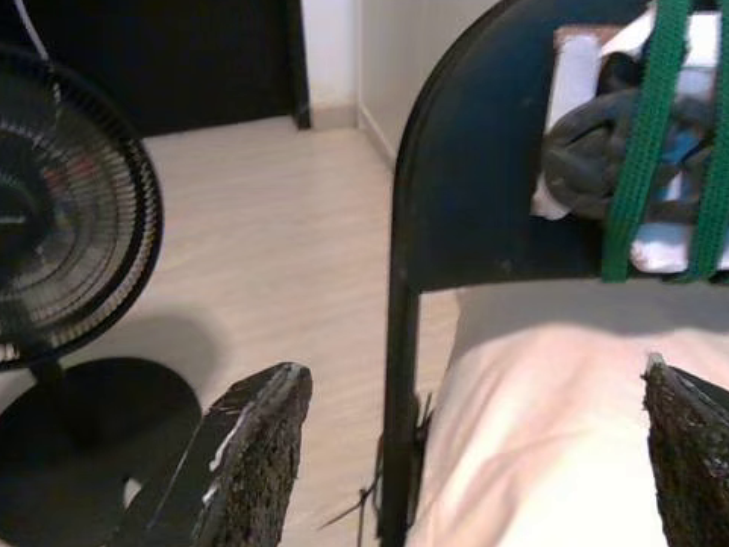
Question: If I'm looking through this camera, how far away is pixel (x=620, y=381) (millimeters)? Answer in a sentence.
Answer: The camera is separated from pixel (x=620, y=381) by 334 millimeters.

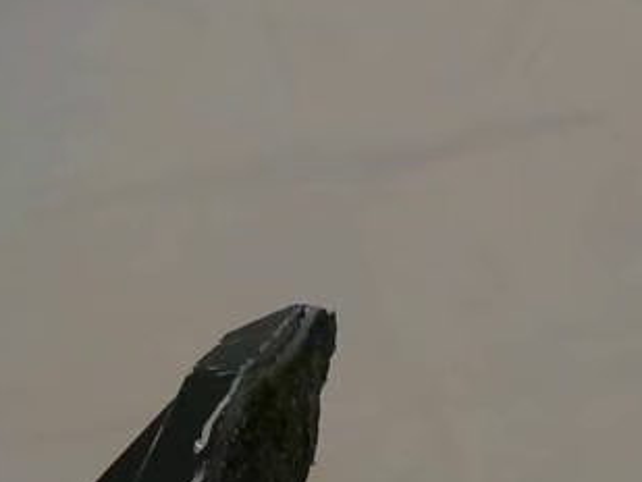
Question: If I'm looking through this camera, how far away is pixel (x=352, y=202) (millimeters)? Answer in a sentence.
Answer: The camera is separated from pixel (x=352, y=202) by 431 millimeters.

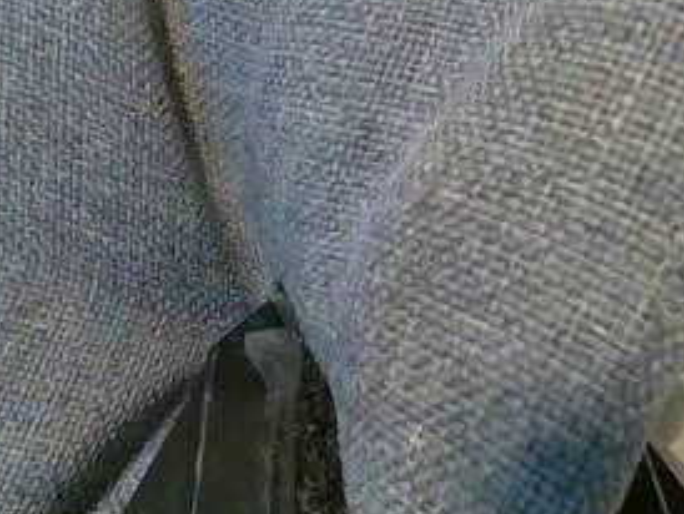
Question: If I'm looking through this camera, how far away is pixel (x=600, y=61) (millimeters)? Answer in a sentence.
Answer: The camera is separated from pixel (x=600, y=61) by 64 millimeters.

